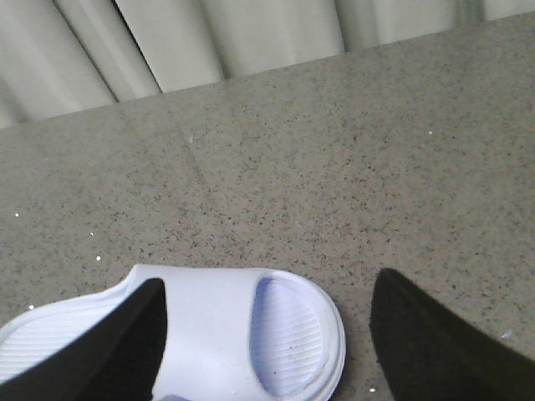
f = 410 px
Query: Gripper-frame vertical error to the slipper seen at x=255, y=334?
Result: 8.7 cm down
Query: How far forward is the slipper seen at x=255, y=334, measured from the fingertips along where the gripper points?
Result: 9.2 cm
